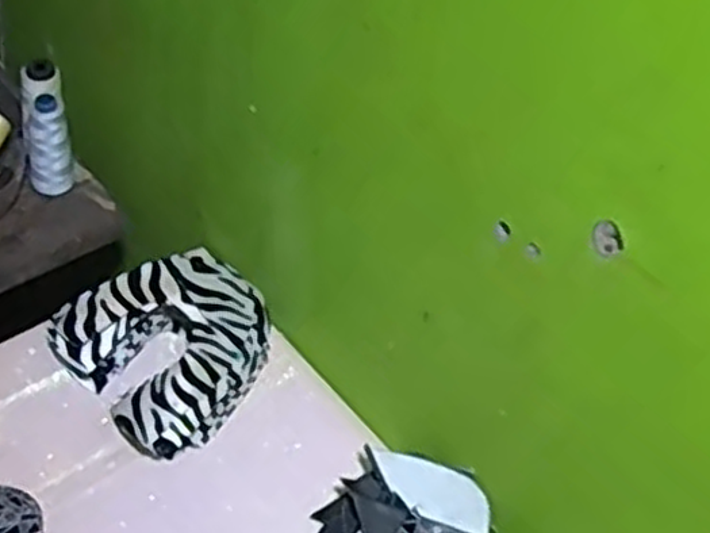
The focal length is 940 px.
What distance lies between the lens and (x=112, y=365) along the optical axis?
0.844 metres

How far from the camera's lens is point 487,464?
2.489 ft

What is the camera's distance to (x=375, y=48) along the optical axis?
2.160ft

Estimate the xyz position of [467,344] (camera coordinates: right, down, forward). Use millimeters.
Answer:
(80, 59, 717)

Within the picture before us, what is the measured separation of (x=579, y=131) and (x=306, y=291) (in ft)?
1.176

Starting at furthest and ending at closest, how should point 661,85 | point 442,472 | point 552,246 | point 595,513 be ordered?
point 442,472 → point 595,513 → point 552,246 → point 661,85

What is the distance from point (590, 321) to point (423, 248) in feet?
0.446

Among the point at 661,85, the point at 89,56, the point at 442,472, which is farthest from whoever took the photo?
the point at 89,56

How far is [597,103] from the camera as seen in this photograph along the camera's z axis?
53.5cm

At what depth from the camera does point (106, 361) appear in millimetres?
835

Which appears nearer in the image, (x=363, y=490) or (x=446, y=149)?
(x=446, y=149)

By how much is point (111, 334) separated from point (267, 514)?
210mm

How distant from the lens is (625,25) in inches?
19.89

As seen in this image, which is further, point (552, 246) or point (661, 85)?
point (552, 246)

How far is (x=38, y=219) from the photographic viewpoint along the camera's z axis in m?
0.978

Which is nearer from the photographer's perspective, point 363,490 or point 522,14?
point 522,14

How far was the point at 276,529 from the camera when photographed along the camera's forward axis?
2.521 feet

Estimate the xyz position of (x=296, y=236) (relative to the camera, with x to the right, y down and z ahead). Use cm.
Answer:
(-5.4, -2.7, 83.5)

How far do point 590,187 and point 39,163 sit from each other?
2.028ft

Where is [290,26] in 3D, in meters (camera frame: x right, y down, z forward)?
(-0.052, -0.183, 0.723)

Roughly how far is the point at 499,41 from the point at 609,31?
74 millimetres

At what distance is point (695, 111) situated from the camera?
0.497 meters

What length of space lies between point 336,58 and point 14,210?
455 millimetres
